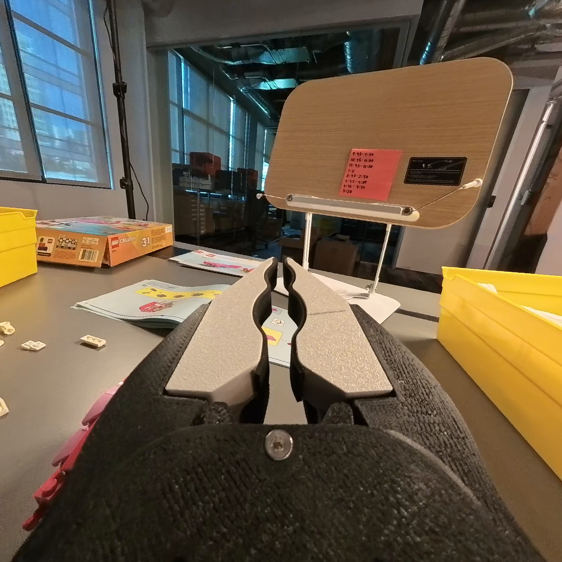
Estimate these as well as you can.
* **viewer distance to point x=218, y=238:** 4.276m
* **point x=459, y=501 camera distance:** 0.043m
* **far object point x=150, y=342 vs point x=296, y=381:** point x=150, y=342
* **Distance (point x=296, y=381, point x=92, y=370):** 0.182m
